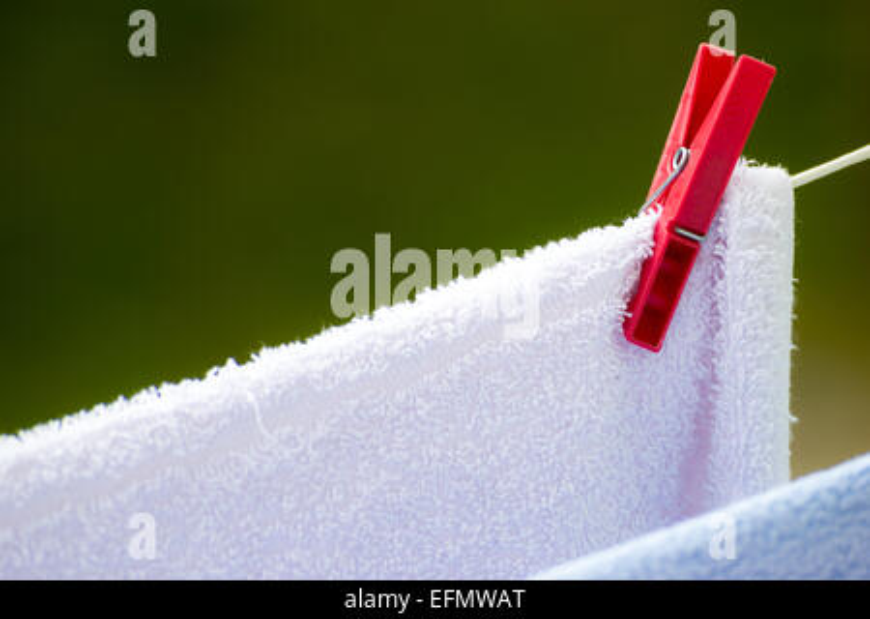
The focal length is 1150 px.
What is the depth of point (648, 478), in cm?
29.2
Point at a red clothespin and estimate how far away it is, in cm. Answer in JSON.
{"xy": [693, 180], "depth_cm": 27.2}
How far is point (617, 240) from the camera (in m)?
0.274
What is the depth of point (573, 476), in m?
0.284
